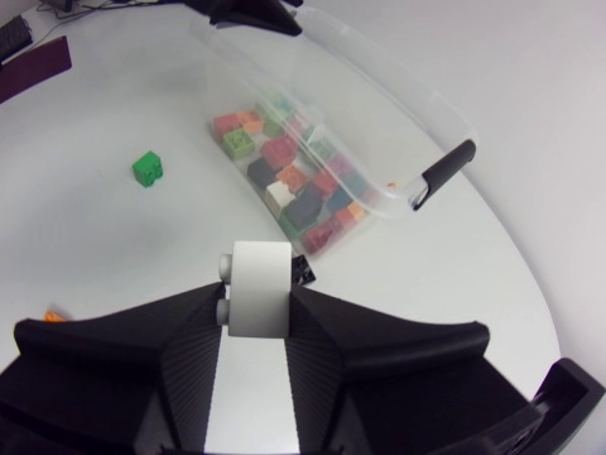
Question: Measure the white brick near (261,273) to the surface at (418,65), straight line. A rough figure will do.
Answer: 22 inches

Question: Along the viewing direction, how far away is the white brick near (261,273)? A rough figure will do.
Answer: 4 inches

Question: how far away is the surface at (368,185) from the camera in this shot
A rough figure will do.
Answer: 6 inches

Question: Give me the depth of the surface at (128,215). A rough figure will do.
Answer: 11 inches

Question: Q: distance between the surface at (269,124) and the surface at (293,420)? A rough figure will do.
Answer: 11 inches

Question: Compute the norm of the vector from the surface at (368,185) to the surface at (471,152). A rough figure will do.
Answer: 5 inches

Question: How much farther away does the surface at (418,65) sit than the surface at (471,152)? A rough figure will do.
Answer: 10 inches

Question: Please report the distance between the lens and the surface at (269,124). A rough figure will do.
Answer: 9 inches

